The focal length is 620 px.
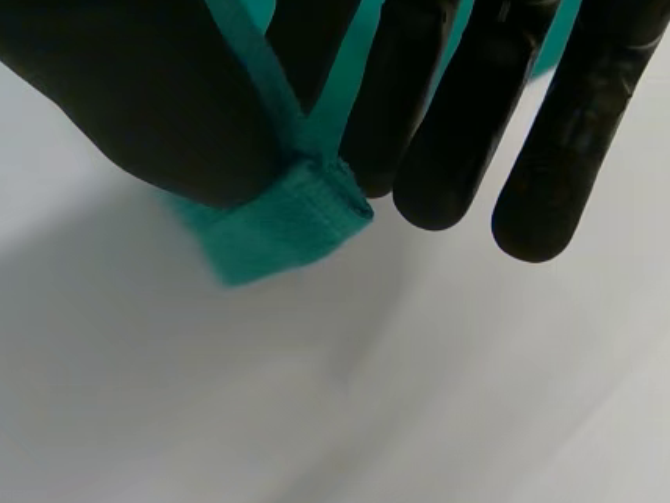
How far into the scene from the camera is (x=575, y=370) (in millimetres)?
260

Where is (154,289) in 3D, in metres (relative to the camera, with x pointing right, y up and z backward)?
(-0.058, -0.012, -0.200)

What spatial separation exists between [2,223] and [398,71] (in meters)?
0.128

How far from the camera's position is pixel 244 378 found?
0.675ft

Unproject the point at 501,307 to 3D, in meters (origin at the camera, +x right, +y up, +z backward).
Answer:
(0.068, -0.023, -0.250)

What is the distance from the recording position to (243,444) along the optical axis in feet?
0.667

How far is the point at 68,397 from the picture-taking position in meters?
0.187

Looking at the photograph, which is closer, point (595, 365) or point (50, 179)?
point (50, 179)

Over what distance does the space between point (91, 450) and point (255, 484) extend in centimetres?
5.3

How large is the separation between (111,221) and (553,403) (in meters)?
0.185

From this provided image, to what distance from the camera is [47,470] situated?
183 millimetres

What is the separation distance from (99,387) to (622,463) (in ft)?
0.701

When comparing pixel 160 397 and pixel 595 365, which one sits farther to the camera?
pixel 595 365

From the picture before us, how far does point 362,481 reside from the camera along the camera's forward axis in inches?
8.52

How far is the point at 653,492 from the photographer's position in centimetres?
26.7

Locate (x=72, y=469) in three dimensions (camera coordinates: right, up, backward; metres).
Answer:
(-0.078, -0.065, -0.185)

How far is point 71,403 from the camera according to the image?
0.613 feet

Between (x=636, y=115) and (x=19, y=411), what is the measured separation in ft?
0.982

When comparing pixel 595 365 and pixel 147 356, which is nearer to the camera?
pixel 147 356

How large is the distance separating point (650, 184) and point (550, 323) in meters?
0.101

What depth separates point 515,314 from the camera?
252 mm
